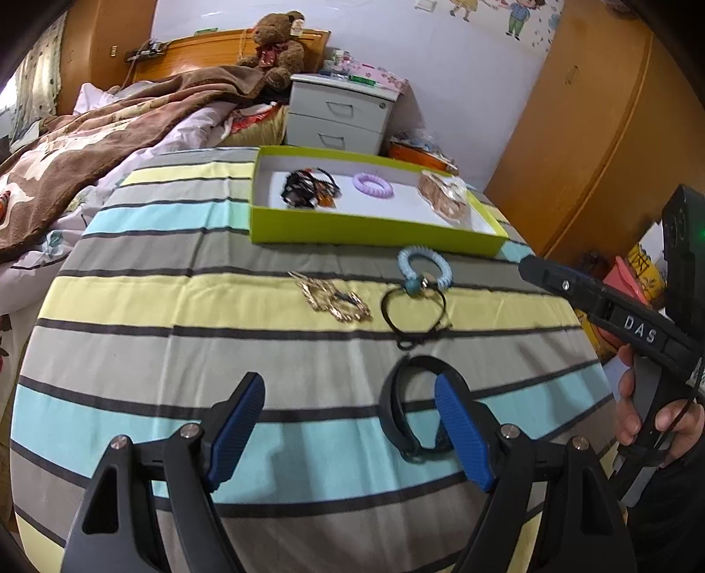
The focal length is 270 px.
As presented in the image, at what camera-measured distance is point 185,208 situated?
0.222 meters

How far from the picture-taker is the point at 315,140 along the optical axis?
93.2 centimetres

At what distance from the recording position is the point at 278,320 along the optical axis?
17.2 cm

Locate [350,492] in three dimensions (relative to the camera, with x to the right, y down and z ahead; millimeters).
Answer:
(1, 97, 115)

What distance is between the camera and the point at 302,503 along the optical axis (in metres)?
0.106

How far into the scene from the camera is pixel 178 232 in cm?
20.0

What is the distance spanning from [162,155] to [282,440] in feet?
1.387

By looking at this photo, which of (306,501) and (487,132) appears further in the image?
(487,132)

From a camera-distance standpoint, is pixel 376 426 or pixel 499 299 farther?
pixel 499 299

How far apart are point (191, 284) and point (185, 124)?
0.635m

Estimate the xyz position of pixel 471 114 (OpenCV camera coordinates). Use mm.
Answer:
(638, -983, 1051)

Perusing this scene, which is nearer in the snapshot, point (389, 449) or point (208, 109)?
point (389, 449)

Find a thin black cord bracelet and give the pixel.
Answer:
(412, 311)

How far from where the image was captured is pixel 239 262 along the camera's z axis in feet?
0.639

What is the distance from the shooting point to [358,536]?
3.90 inches

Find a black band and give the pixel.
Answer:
(397, 406)

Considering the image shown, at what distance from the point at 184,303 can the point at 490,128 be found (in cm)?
156.3

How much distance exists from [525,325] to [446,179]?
221 millimetres

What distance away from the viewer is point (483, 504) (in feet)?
0.386
